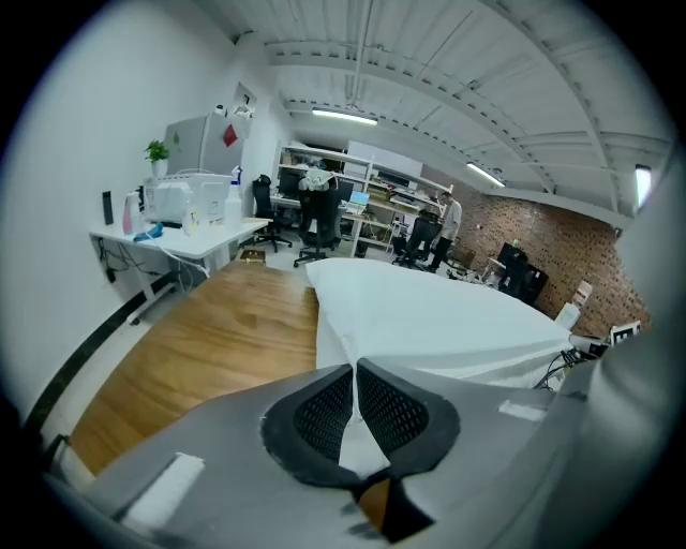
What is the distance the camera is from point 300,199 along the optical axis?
1.694 metres

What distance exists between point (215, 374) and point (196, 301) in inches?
7.83

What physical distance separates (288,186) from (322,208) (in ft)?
5.596

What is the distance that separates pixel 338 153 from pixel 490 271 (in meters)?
4.365

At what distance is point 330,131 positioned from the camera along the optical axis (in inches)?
113.32

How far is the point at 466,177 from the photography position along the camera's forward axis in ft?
10.626

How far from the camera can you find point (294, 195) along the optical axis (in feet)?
9.396

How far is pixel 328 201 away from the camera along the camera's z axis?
161.9 centimetres

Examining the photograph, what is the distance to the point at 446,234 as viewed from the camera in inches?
108.83

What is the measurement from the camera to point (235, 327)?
0.877ft

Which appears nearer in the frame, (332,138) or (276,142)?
(276,142)

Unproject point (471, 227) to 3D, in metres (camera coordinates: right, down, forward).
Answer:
(3.742, -1.485, 4.026)

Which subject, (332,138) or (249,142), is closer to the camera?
(249,142)

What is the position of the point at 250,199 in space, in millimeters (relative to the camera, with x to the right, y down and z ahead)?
(-1399, -1129, 2020)

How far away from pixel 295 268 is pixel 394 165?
5.303m

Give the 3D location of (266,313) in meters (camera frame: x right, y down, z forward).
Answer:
(-0.171, 0.078, 0.321)

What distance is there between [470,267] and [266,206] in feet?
16.843

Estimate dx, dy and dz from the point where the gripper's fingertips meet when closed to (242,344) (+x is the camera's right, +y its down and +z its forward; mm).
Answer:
(-190, 65, 133)

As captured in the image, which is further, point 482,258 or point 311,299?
point 482,258

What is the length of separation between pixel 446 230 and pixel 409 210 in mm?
870

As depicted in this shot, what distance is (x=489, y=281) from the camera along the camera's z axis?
9.215 feet

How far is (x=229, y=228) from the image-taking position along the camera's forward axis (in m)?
0.617

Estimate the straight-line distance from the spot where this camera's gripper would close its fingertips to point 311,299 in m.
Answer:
0.305

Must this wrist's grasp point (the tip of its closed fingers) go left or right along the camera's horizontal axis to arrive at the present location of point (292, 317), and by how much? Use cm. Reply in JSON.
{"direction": "left", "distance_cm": 12.4}

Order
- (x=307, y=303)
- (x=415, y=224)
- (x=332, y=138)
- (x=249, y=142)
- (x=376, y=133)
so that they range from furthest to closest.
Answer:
1. (x=332, y=138)
2. (x=376, y=133)
3. (x=415, y=224)
4. (x=249, y=142)
5. (x=307, y=303)

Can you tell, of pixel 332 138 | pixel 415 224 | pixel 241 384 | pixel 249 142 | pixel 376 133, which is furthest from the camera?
pixel 332 138

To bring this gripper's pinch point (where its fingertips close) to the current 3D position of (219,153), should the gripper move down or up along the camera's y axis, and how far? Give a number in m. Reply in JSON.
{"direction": "up", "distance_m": 1.000}
